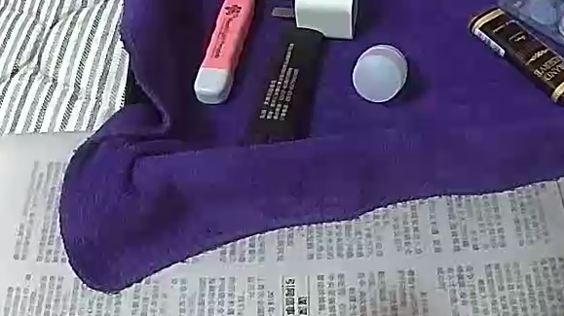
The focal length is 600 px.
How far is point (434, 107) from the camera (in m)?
0.280
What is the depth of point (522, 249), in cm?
24.3
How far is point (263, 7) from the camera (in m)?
0.320
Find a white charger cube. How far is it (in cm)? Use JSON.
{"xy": [327, 7], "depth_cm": 28.7}
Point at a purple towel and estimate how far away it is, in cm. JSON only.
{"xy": [437, 153], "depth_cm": 23.5}
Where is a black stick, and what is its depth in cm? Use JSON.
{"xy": [288, 89], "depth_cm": 27.2}
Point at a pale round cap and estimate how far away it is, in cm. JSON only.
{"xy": [381, 73], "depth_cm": 26.5}
